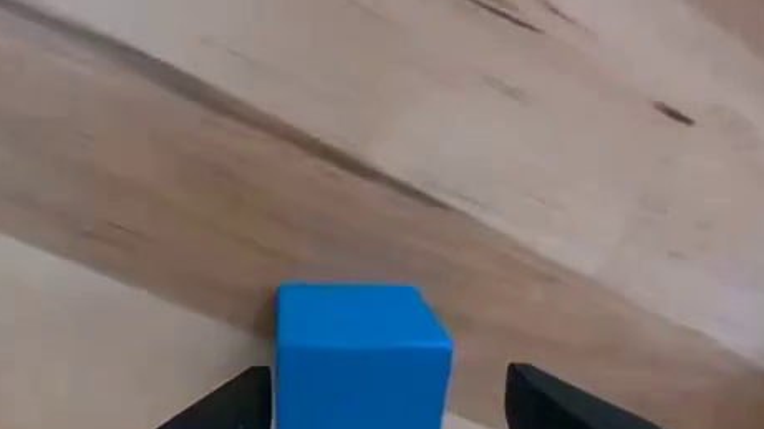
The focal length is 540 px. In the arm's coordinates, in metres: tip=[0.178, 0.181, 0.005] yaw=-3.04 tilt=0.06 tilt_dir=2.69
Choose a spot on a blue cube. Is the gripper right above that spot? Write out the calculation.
Blue cube: at (363, 342)
Going straight down, the gripper lands at: (393, 386)
Error right in the picture: about -0.007 m
Error up in the picture: about 0.017 m
Picture right, in the arm's axes = (cos(yaw), sin(yaw)) = (cos(-3.04), sin(-3.04)) = (-0.995, -0.101)
Picture up, in the arm's axes = (-sin(yaw), cos(yaw)) = (0.101, -0.995)
Move = error right * picture right + error up * picture up = -0.007 * (-0.995, -0.101) + 0.017 * (0.101, -0.995) = (0.009, -0.016) m
Target = tip + move = (0.178, 0.181) + (0.009, -0.016) = (0.187, 0.165) m
Length of the move = sqrt(0.009^2 + (-0.016)^2) = 0.018 m
Lined up (within 0.02 m)? 0.018 < 0.02, so yes
